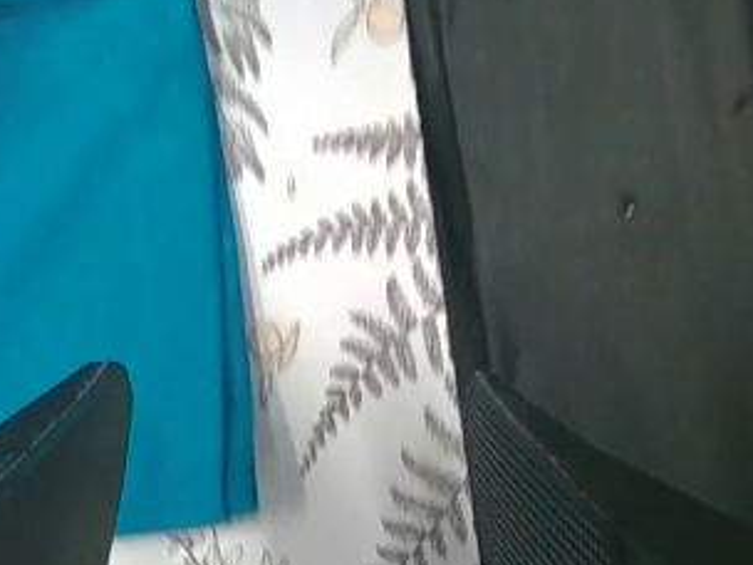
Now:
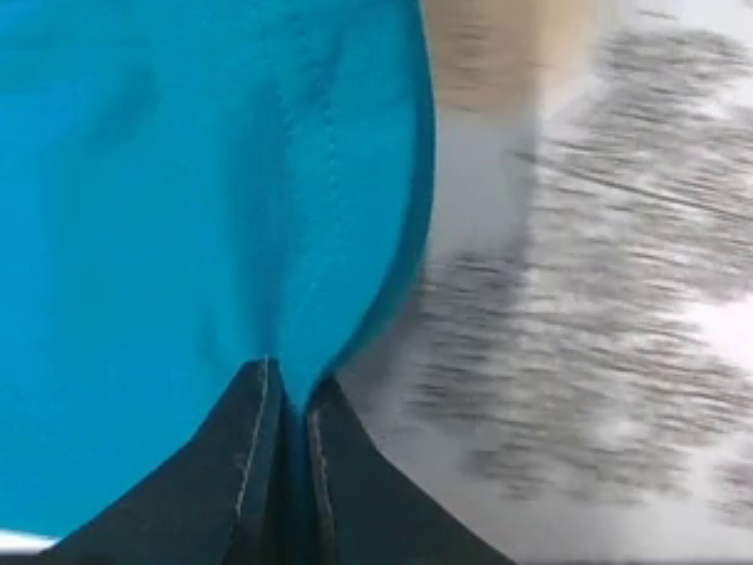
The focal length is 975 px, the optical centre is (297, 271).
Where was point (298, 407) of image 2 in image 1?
on the gripper
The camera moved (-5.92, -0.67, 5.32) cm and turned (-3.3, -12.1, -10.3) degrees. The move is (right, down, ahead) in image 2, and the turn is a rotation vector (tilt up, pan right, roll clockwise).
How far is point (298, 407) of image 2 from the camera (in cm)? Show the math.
In image 1: it moves with the camera, so can't triangulate
Estimated depth ≈ 12.2 cm
